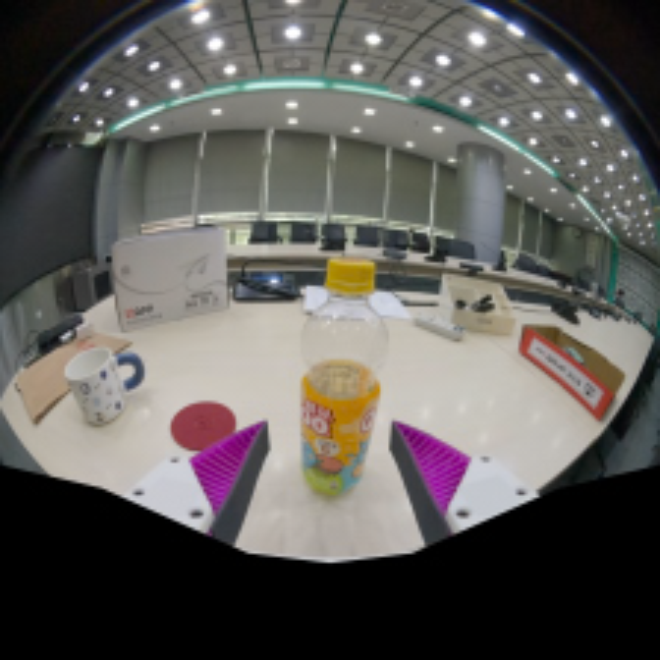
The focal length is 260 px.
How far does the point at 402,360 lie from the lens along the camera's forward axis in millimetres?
474

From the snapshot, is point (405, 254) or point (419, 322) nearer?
point (419, 322)

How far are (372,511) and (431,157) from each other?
6.78m

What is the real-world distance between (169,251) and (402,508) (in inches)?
25.95

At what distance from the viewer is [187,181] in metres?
3.90

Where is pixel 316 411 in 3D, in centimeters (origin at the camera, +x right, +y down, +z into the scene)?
(-1.0, 5.8, 17.6)

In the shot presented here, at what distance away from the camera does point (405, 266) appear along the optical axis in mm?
1957

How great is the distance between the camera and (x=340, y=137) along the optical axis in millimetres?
4385

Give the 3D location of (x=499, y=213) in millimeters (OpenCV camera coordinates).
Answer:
(3122, -2136, 3621)

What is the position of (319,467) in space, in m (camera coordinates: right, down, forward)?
(-0.009, 0.116, 0.196)

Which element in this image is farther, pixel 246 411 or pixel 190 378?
pixel 190 378

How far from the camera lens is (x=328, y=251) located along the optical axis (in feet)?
6.68

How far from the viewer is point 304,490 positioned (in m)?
0.22

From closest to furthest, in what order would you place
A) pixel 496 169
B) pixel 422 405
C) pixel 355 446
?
pixel 355 446 < pixel 422 405 < pixel 496 169

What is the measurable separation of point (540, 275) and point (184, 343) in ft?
17.36

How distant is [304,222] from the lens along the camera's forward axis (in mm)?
4478

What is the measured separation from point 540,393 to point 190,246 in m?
0.84

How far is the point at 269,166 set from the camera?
431.9cm

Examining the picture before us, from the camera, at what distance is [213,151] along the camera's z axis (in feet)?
12.55

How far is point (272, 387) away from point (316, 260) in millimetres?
1611

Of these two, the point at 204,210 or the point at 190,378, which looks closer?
the point at 190,378

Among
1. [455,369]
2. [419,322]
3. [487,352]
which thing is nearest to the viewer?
[455,369]

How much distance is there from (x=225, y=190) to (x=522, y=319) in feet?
17.18
